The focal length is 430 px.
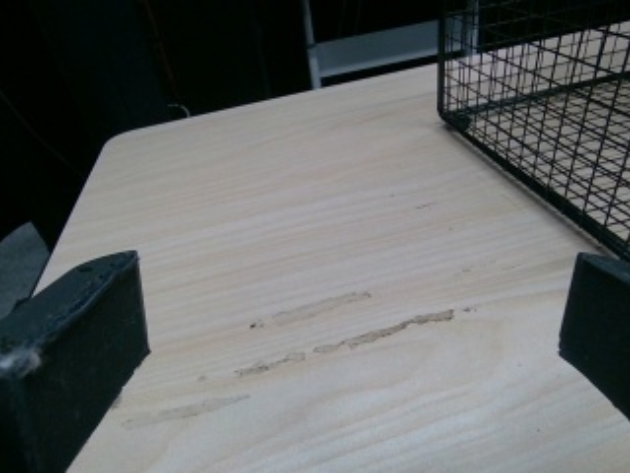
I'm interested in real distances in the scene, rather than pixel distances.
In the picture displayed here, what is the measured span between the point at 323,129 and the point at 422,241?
179mm

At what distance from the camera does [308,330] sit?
19.1 cm

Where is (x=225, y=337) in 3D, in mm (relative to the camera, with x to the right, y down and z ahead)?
(-41, 46, 195)

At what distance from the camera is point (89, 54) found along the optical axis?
50.14 inches

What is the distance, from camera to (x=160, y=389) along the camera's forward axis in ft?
0.581

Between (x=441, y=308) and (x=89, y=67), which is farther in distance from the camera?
(x=89, y=67)

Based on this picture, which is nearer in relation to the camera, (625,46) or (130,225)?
(130,225)

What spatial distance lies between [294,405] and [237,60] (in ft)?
5.992

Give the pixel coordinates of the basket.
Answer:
(569, 109)

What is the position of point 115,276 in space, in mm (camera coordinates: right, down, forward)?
(-36, 7, 77)

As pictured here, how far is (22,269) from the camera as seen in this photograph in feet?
4.686

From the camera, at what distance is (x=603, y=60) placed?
411mm

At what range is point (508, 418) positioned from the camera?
0.476ft

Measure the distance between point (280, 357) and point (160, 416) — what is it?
52 millimetres

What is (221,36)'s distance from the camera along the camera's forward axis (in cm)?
172.1

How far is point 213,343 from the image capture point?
193mm

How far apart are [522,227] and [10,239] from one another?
185.5 cm

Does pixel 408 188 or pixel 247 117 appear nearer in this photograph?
pixel 408 188
